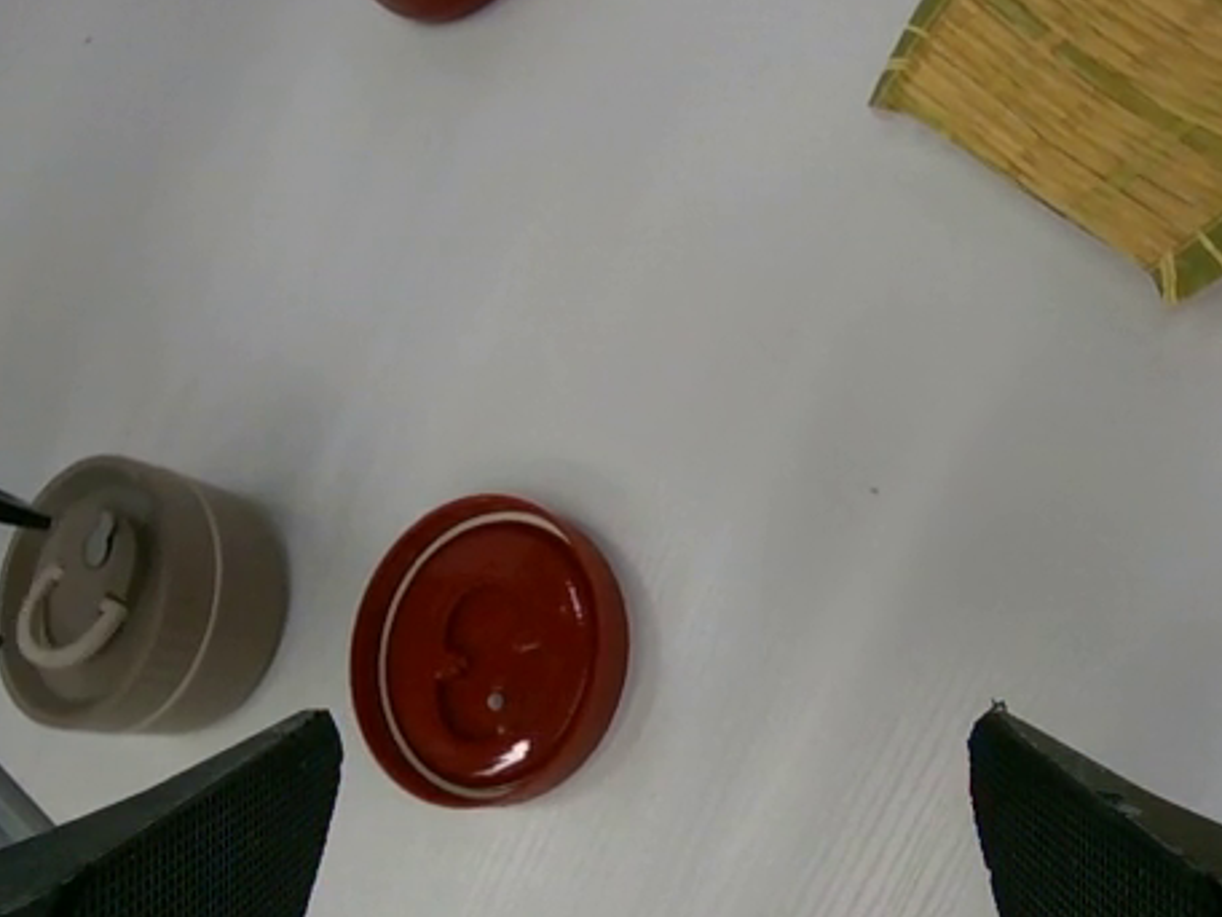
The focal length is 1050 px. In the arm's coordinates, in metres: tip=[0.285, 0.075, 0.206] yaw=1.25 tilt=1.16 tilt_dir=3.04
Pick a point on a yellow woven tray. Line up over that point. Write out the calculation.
Yellow woven tray: at (1183, 89)
Where the gripper would land: (937, 787)
Error right in the image ≈ 0.089 m
Error up in the image ≈ 0.199 m
Image right, in the arm's axes = (cos(yaw), sin(yaw)) = (cos(1.25), sin(1.25)) = (0.315, 0.949)
Image up, in the arm's axes = (-sin(yaw), cos(yaw)) = (-0.949, 0.315)
Move = error right * image right + error up * image up = 0.089 * (0.315, 0.949) + 0.199 * (-0.949, 0.315) = (-0.161, 0.147) m
Goal = tip + move = (0.285, 0.075) + (-0.161, 0.147) = (0.124, 0.222) m
Distance to move = sqrt((-0.161)^2 + 0.147^2) = 0.218 m
Already lined up (within 0.02 m)? 0.218 >= 0.02, so no
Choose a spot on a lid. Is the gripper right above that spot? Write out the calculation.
Lid: at (491, 639)
Where the gripper would land: (937, 787)
Error right in the image ≈ -0.165 m
Error up in the image ≈ 0.059 m
Image right, in the arm's axes = (cos(yaw), sin(yaw)) = (cos(1.25), sin(1.25)) = (0.315, 0.949)
Image up, in the arm's axes = (-sin(yaw), cos(yaw)) = (-0.949, 0.315)
Move = error right * image right + error up * image up = -0.165 * (0.315, 0.949) + 0.059 * (-0.949, 0.315) = (-0.108, -0.138) m
Goal = tip + move = (0.285, 0.075) + (-0.108, -0.138) = (0.177, -0.063) m
Distance to move = sqrt((-0.108)^2 + (-0.138)^2) = 0.175 m
Lined up (within 0.02 m)? 0.175 >= 0.02, so no
